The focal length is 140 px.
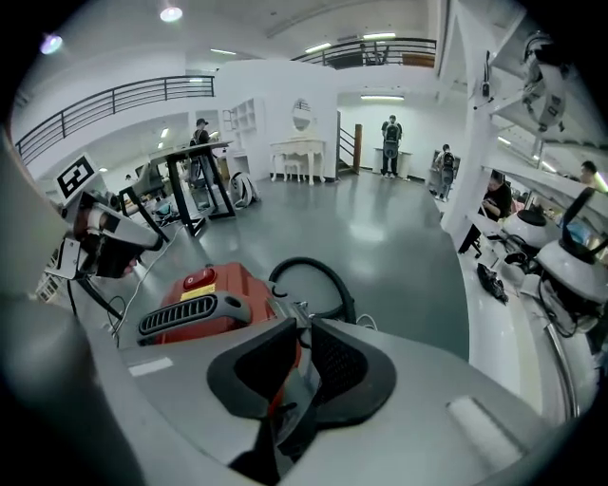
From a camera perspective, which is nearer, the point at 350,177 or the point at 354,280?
the point at 354,280

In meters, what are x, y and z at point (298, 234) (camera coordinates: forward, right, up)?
(1.105, -0.035, 0.093)

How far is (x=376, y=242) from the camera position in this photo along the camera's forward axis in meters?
0.981

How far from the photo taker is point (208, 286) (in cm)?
19.9

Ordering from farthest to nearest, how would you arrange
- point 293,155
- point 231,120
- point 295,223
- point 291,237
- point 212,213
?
point 231,120
point 293,155
point 212,213
point 295,223
point 291,237

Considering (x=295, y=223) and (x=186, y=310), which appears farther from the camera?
(x=295, y=223)

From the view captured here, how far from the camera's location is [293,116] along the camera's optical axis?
2221mm

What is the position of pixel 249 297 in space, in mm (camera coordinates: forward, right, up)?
(188, -75, -71)

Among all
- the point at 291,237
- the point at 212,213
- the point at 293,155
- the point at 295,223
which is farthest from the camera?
the point at 293,155

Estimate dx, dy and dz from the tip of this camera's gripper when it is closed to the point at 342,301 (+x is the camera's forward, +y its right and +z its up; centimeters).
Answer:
(50.2, 18.2, -19.0)

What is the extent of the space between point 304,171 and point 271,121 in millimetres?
1397

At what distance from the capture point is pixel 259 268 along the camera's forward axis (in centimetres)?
83.0

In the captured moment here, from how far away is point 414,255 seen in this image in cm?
84.1

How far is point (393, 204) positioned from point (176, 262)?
2368 millimetres

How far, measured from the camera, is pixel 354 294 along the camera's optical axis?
0.649 metres

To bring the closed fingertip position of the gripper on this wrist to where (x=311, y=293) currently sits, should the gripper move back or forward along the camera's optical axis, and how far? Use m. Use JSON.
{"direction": "forward", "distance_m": 0.567}

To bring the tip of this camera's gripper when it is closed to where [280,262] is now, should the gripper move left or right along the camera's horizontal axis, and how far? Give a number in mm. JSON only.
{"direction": "left", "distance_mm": 130}

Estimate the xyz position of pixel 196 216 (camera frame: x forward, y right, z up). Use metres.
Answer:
(1.571, -1.366, 0.386)

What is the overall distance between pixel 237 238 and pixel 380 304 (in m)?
1.084

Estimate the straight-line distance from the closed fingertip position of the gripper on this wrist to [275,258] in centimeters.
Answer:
80.3

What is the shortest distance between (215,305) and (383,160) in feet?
15.485

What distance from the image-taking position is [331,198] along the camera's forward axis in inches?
70.54

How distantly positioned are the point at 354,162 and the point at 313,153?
1991 mm

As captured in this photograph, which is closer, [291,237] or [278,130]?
[291,237]

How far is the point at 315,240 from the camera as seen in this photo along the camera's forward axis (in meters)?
1.035

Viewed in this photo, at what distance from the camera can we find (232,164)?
3.129 metres

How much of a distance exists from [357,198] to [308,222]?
971 mm
